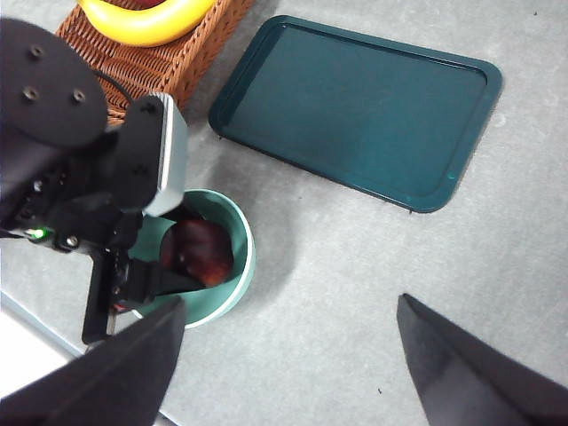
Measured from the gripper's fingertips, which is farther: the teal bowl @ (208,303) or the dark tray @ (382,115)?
The dark tray.

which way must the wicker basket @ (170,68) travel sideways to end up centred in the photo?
Right.

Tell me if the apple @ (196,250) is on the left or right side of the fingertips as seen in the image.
Left.

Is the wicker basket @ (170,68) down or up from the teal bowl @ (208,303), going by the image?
Up.

